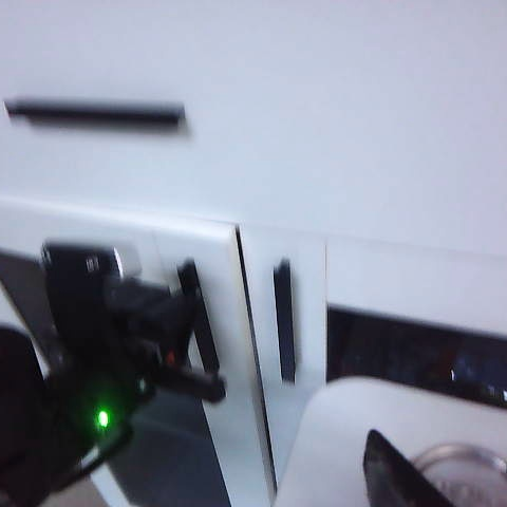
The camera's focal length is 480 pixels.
Query: From fingertips to the handle located at [282, 271], what's the distance?
Result: Approximately 11.2 in
